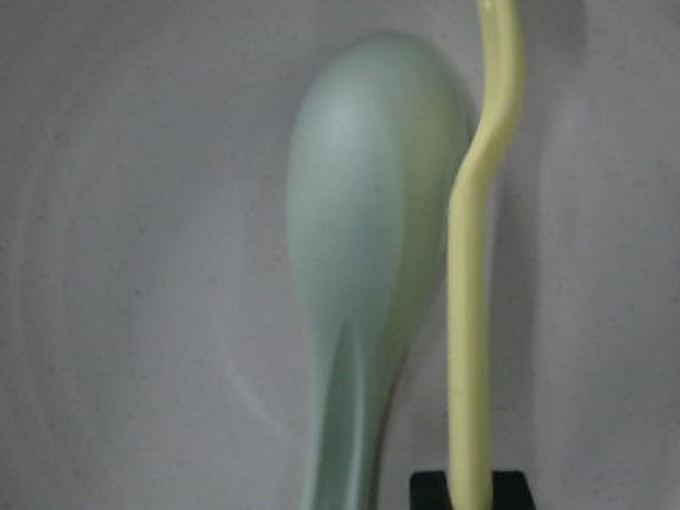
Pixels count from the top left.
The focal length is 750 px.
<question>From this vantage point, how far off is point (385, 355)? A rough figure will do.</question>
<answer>It's about 154 millimetres away.</answer>
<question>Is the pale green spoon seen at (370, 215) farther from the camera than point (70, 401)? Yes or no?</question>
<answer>No.</answer>
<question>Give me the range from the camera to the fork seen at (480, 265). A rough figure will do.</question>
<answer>143 millimetres.</answer>
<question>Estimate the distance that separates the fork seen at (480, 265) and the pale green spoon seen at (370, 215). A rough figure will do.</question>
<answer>I'd say 23 millimetres.</answer>
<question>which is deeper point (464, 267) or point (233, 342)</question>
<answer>Point (233, 342) lies farther out.</answer>
